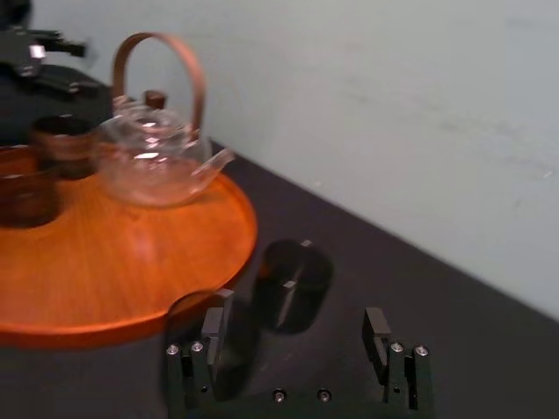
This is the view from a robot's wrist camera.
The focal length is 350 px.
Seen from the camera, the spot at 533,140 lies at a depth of 38.4 cm.
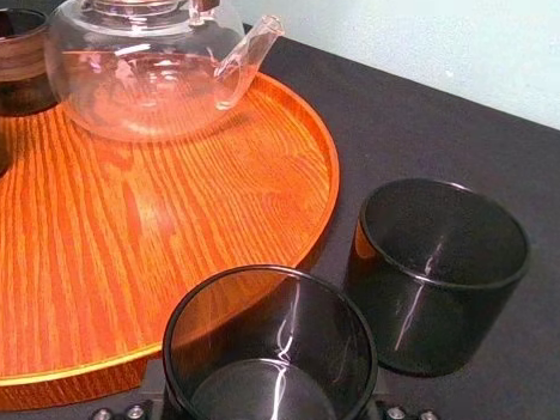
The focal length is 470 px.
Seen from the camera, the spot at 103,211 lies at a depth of 27.4 cm.
